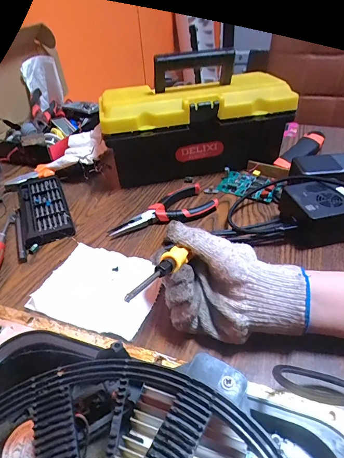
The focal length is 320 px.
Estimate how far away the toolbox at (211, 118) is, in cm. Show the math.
Edges: (100, 127), (298, 94)
Physical size ≈ 32.6 cm
Size in the image = √((298 - 100)² + (127 - 94)²) = 201 px
Depth = focal length × physical size / size in the image = 320 × 32.6 / 201 = 51.9 cm
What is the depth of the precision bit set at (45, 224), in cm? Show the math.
Edges: (25, 182), (25, 261)
Physical size ≈ 11.7 cm
Size in the image = 261 - 182 = 79 px
Depth = focal length × physical size / size in the image = 320 × 11.7 / 79 = 47.4 cm
